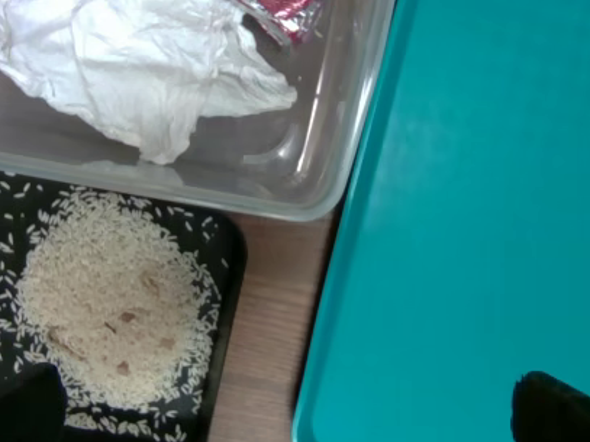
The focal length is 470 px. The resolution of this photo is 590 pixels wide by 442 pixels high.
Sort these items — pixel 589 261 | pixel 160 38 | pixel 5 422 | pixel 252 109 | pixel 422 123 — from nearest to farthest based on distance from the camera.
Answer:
1. pixel 5 422
2. pixel 160 38
3. pixel 252 109
4. pixel 422 123
5. pixel 589 261

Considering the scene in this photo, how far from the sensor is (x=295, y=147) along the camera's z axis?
0.987 feet

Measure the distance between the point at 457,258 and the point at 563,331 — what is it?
9.7cm

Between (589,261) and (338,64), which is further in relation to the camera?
(589,261)

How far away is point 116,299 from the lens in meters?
0.31

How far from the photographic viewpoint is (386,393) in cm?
33.4

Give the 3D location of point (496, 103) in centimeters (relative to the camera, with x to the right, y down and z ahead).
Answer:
(13.1, -7.7, 30.8)

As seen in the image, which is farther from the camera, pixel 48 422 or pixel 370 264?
pixel 370 264

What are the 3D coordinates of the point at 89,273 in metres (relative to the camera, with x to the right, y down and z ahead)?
(-0.134, 0.034, 0.304)

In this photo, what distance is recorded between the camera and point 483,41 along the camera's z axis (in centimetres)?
30.1

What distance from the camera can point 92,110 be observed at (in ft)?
0.89

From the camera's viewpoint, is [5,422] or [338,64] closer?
[5,422]

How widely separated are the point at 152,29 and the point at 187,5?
0.078 ft

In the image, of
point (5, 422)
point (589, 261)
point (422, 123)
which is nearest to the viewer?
point (5, 422)

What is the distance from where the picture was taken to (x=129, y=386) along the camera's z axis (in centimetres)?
31.9

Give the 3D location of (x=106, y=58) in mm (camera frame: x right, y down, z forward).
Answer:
(-102, -88, 253)

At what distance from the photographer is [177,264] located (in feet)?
1.01

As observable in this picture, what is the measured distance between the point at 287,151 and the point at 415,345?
0.529 ft

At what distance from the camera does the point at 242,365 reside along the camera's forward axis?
0.33 metres

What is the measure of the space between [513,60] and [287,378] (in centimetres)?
26.1

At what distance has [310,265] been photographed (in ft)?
1.04

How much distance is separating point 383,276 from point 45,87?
240mm

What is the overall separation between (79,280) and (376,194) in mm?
202
